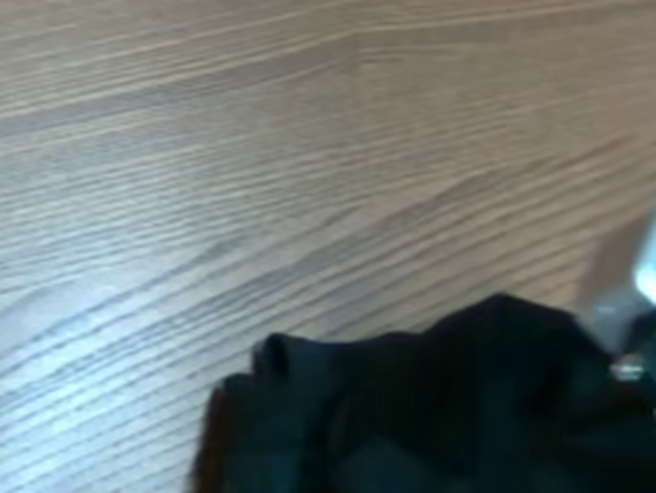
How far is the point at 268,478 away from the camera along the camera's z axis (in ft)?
1.390

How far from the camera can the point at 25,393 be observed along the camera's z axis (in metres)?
0.412

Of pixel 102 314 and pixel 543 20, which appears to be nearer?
pixel 102 314

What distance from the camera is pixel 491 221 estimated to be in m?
0.540

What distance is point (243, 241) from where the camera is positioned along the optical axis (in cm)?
47.7

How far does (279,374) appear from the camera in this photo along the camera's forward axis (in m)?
0.453

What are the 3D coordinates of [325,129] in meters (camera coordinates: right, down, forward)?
(-0.004, -0.067, 0.516)

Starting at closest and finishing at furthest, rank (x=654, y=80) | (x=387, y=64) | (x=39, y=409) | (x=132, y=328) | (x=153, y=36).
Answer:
(x=39, y=409)
(x=132, y=328)
(x=153, y=36)
(x=387, y=64)
(x=654, y=80)

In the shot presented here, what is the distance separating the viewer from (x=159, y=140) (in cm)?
47.5

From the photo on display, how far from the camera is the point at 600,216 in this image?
571 millimetres

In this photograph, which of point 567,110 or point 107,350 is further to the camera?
point 567,110

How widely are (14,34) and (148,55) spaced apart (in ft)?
0.245

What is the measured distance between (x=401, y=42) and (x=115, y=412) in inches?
11.13

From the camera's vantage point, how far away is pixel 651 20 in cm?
63.3

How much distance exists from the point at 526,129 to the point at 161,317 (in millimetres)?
260

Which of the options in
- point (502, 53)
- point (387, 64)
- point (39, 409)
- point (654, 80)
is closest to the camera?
point (39, 409)

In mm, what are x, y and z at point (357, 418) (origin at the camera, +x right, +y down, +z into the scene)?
(12, 83, 441)

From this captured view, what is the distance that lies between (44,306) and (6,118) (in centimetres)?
10.3

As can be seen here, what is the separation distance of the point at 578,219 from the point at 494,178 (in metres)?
0.058

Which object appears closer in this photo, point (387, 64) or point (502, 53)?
point (387, 64)

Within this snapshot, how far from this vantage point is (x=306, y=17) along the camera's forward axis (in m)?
0.532

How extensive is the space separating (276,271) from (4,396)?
6.20 inches

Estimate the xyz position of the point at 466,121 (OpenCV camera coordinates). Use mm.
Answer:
(80, -75, 554)
